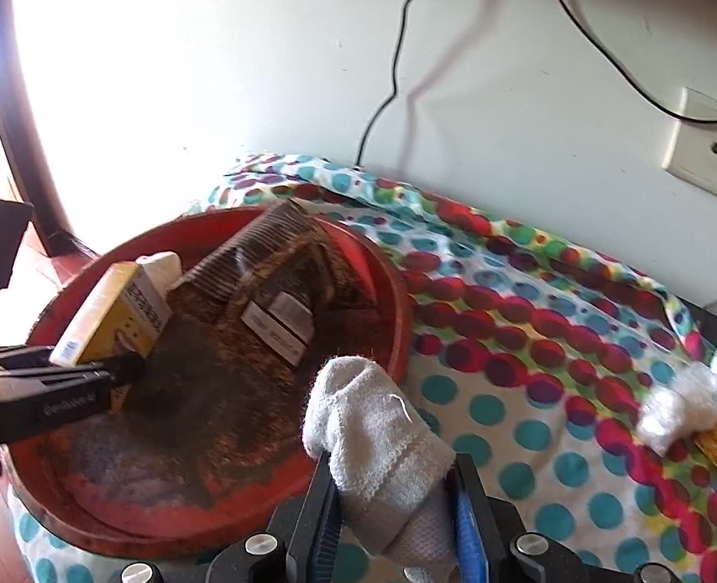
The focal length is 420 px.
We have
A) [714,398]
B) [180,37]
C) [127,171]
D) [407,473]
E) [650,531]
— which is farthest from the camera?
[127,171]

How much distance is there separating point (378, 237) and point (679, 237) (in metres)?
0.302

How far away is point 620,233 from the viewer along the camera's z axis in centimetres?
36.1

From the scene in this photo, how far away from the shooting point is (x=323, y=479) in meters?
0.097

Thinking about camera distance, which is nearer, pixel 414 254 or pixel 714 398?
pixel 714 398

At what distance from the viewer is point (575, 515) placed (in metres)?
0.190

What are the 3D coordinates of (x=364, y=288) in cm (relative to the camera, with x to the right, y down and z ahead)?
(0.5, -0.3, 33.6)

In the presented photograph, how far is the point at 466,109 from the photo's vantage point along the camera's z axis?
397 mm

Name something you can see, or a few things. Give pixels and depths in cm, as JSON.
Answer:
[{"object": "dotted cloth", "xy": [534, 441], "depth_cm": 23.1}, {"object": "grey-white sock", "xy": [375, 441], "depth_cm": 10.1}]

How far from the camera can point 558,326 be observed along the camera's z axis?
31.1 centimetres

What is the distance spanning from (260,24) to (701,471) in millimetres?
673

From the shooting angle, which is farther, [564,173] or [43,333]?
[564,173]

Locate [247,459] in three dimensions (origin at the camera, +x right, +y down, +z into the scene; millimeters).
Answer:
(-69, 100, 234)

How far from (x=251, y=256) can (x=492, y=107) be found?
28.0cm

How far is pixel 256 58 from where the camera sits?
1.691 ft

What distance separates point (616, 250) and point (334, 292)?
0.293 m

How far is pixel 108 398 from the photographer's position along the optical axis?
0.177 m

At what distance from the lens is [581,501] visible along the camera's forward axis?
0.196m
